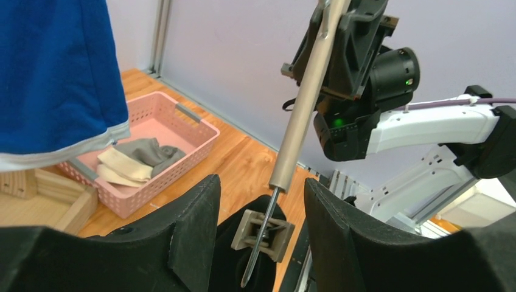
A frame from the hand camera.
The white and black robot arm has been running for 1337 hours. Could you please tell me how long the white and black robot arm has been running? 1337 hours
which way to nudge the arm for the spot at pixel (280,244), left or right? right
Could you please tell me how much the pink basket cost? Sorry, the photo can't show that.
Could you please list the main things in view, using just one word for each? Basket, cloths, table, gripper, robot, wall
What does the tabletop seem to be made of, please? It looks like wood.
